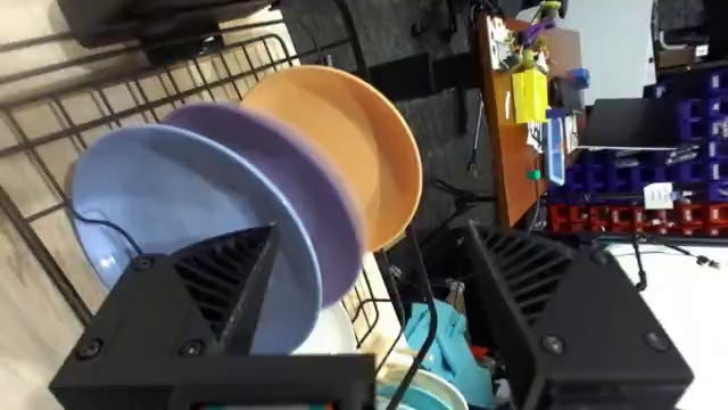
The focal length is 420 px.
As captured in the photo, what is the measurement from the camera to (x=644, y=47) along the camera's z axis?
3232mm

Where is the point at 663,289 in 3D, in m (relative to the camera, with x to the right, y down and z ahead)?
(1.315, 0.405, 1.853)

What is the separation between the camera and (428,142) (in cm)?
284.5

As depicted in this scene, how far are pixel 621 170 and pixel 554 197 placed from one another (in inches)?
26.77

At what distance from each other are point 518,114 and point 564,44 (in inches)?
45.58

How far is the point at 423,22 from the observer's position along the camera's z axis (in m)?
2.862

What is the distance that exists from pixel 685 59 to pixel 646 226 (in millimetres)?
1445

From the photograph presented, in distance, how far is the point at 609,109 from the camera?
8.451 ft

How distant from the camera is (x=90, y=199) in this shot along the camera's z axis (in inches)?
10.30

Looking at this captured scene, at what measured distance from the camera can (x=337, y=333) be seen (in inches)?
17.26

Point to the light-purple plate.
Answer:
(262,148)

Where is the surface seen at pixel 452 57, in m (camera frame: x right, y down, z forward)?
(0.301, -0.512, 1.503)

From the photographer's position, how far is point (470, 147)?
11.126 feet

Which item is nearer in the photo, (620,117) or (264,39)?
(264,39)

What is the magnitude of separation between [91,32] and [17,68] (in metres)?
0.063

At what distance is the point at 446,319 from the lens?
211.9cm

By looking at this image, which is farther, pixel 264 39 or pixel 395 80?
pixel 395 80

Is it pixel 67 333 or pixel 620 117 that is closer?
pixel 67 333
